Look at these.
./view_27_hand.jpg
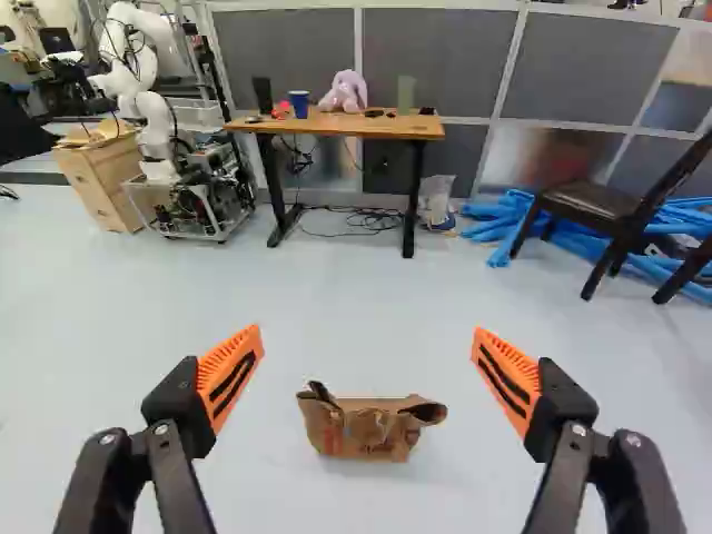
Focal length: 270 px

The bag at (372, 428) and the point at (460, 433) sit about 0.37 m from each other.
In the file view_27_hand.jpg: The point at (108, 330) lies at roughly 1.14 m from the camera.
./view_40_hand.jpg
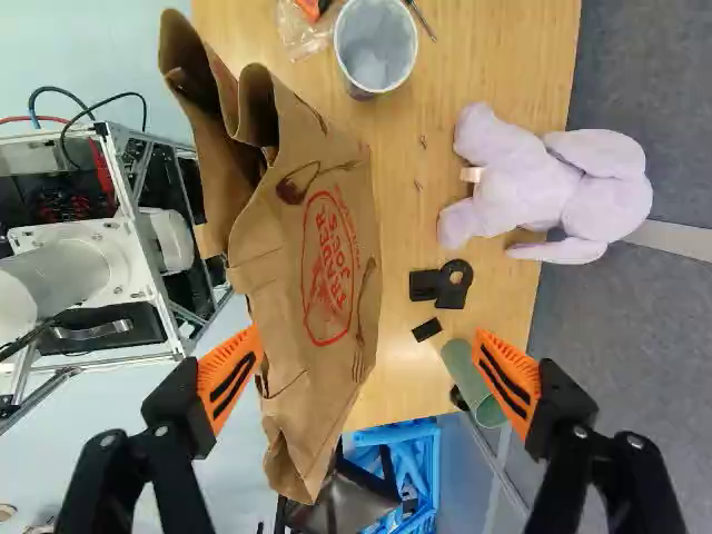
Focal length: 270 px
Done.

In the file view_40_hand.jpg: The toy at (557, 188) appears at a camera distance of 0.38 m.
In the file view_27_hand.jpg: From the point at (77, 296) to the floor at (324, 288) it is 1.22 m.
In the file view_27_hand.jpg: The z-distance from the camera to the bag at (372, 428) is 0.71 m.
